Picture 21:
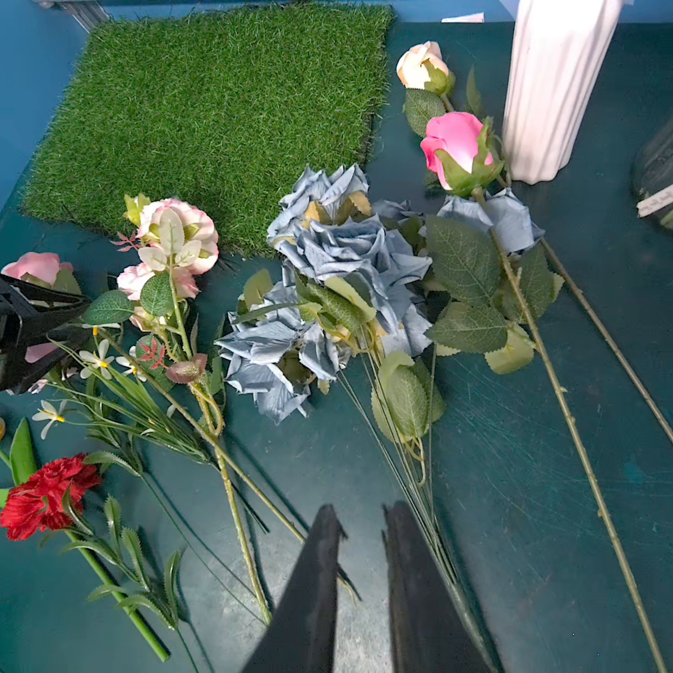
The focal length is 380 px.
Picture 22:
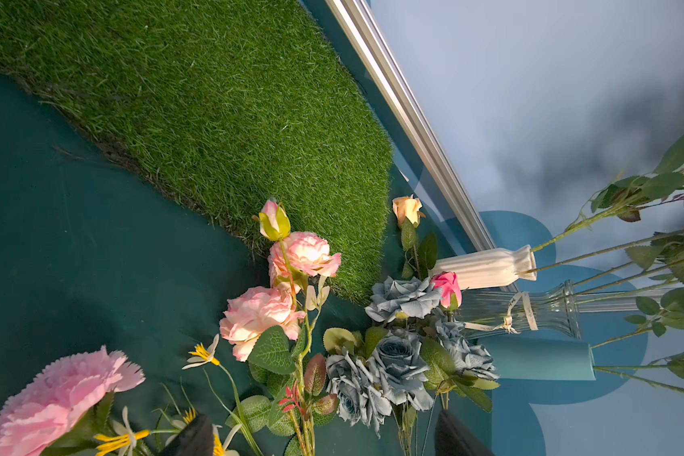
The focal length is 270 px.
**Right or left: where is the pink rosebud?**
right

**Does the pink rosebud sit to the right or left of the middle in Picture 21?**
right

